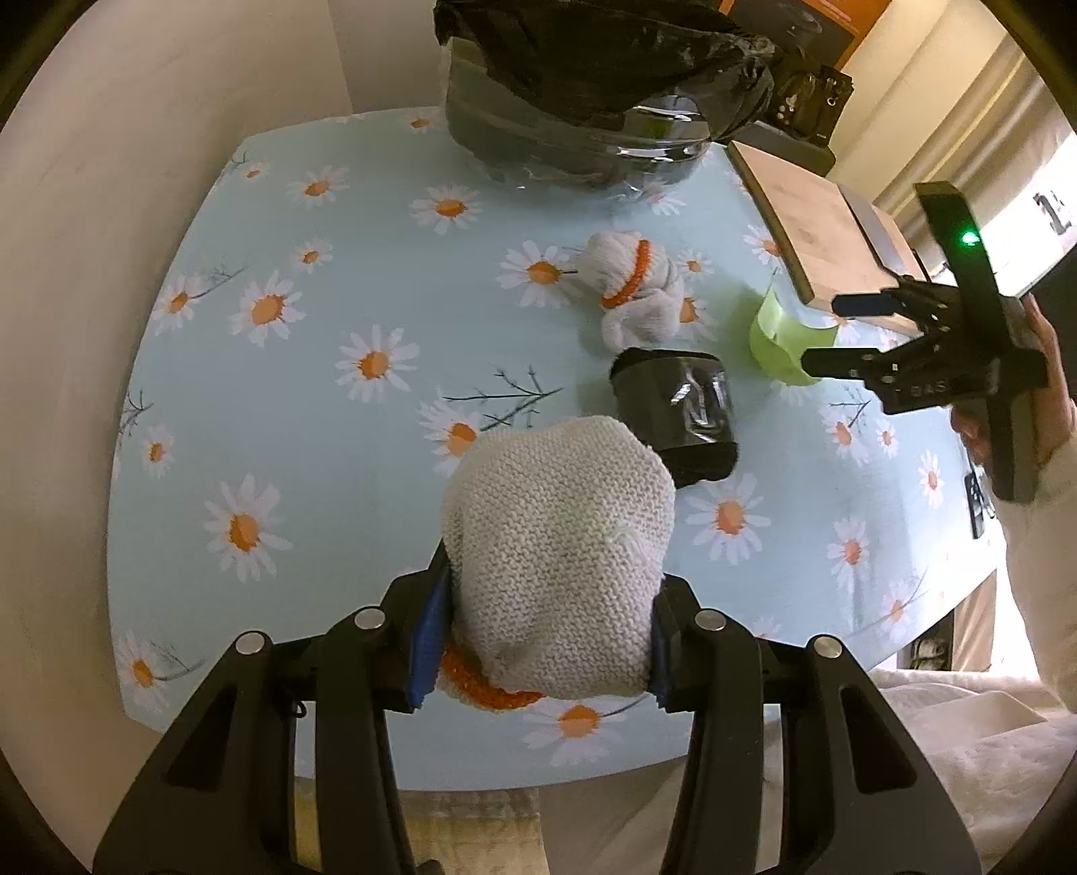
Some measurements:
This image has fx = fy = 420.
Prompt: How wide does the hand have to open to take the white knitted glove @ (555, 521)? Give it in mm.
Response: It measures about 50 mm.

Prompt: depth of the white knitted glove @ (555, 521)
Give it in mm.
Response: Around 89 mm.

